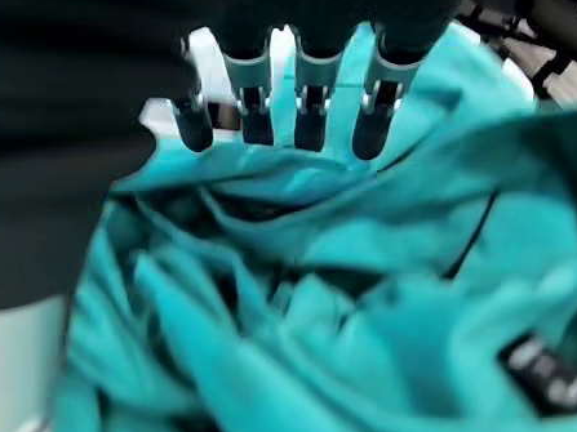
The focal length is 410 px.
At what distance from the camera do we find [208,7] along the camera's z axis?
5.7 centimetres

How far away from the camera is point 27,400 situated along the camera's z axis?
0.062 meters

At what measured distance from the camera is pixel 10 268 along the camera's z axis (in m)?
0.055

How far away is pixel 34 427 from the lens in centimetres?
6.4

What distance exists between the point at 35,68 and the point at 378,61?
0.089 meters

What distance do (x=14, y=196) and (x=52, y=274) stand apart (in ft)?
0.045

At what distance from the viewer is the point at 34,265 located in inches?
2.24

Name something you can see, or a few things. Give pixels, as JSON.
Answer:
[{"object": "teal folds", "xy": [424, 308]}]

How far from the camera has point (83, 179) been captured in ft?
0.184

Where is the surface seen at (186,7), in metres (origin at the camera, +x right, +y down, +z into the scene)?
(-0.014, -0.028, 0.055)

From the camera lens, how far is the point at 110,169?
5.8 centimetres

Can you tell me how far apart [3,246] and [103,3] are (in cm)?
3.4

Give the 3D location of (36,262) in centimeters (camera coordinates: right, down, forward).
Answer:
(-3.6, 0.7, 5.7)

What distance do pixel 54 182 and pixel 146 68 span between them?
2.0 cm

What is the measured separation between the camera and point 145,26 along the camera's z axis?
0.174ft
